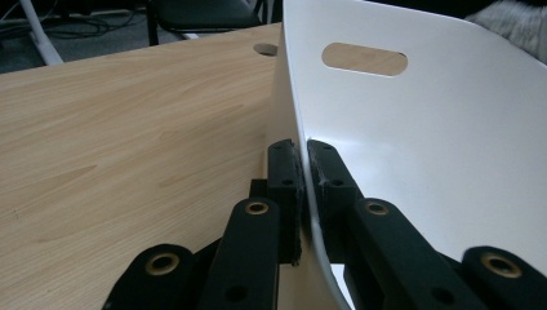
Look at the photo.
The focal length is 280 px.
Query: Between pixel x=368, y=63 and pixel x=461, y=154, which is nearer the lens?
Result: Pixel x=461, y=154, I think.
Query: Depth order question: does pixel x=503, y=230 come after pixel x=173, y=83 going away from the camera? Answer yes or no.
Result: No.
Query: What distance separates pixel x=483, y=89 from the camera?
Result: Looks like 9.4 inches.
Query: Depth check: which is nearer the camera, pixel x=203, y=125 or pixel x=177, y=207?
Result: Pixel x=177, y=207, it seems.
Query: Between pixel x=177, y=207 and pixel x=368, y=63, what's the distance?
Result: Just about 16.6 inches.
